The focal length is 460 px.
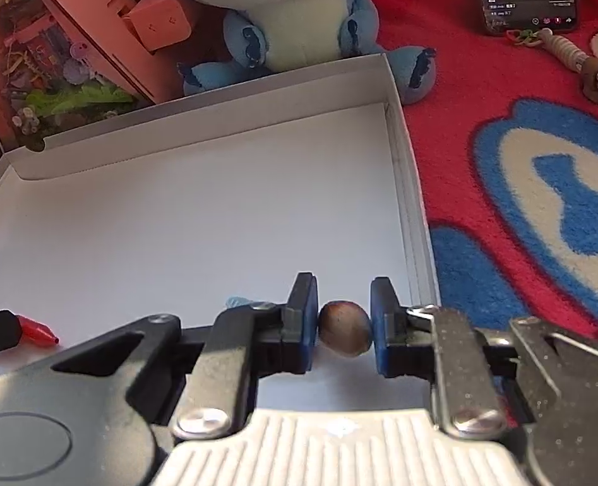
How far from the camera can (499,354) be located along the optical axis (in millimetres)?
84

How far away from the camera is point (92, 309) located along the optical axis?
0.225 metres

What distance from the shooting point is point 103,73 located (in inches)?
10.88

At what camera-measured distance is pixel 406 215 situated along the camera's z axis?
20.3 centimetres

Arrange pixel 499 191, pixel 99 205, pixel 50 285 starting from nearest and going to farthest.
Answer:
pixel 499 191
pixel 50 285
pixel 99 205

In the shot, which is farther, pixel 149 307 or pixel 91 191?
pixel 91 191

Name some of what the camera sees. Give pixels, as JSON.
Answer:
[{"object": "brown nut", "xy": [344, 328]}]

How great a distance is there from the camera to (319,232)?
21.6 centimetres

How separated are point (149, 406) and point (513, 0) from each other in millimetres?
332

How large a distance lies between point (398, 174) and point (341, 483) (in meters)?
0.186

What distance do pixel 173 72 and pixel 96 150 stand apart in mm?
76

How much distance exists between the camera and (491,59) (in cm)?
27.2

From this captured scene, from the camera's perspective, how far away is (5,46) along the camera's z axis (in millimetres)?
282

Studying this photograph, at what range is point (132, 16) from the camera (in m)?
0.272

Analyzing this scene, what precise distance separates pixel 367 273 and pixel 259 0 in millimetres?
160

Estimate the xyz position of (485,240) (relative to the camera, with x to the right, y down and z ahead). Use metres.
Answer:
(0.078, 0.001, 0.187)

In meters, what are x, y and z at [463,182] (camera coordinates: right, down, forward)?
(0.077, -0.028, 0.210)

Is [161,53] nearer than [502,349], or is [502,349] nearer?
[502,349]
